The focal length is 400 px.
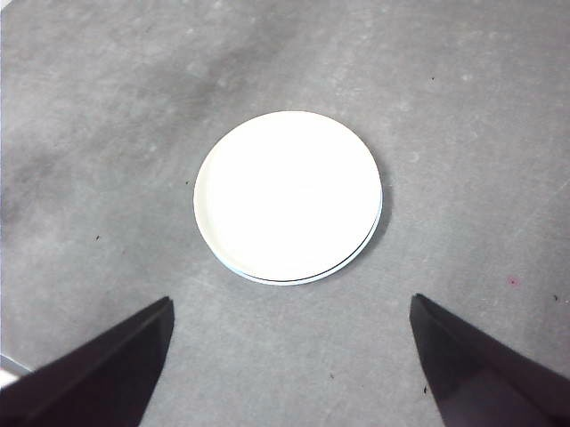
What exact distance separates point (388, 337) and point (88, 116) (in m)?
0.501

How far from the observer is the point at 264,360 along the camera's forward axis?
38.5cm

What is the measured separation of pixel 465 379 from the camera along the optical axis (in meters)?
0.091

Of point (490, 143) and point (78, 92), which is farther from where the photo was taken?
point (78, 92)

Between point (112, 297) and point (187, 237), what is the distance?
10.1 centimetres

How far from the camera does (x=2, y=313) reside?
45.2 centimetres

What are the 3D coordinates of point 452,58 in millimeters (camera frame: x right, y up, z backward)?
(210, 201, -527)

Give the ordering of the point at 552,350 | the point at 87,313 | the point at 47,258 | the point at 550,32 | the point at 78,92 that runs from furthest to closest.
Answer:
1. the point at 78,92
2. the point at 550,32
3. the point at 47,258
4. the point at 87,313
5. the point at 552,350

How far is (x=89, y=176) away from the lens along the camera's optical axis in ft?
1.722

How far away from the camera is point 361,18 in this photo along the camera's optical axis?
1.942 feet

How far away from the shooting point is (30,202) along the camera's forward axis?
0.521 metres

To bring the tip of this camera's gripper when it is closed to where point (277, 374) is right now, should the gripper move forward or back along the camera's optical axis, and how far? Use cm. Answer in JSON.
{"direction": "forward", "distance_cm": 25.3}

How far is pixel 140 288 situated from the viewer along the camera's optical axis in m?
0.440

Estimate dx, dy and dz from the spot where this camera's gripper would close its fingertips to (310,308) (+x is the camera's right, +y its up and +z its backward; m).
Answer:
(0.017, -0.067, -0.279)

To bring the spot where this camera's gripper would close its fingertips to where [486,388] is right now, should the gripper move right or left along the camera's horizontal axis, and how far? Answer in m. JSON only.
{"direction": "right", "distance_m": 0.039}

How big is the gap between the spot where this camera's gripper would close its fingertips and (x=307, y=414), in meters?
0.278

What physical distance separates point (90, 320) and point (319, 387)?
252mm

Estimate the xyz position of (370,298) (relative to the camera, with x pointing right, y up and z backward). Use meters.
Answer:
(0.077, -0.085, -0.397)

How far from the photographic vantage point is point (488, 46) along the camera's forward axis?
52.6 centimetres

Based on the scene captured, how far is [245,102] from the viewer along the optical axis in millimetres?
547

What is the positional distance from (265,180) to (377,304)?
0.623 feet

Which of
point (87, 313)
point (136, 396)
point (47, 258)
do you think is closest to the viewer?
point (136, 396)

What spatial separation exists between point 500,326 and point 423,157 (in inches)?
7.79

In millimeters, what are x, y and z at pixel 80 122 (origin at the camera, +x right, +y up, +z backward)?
(-302, 129, -576)

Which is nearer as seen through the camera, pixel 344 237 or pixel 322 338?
pixel 322 338

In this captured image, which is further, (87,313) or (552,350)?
(87,313)

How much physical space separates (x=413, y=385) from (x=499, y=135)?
0.293 meters
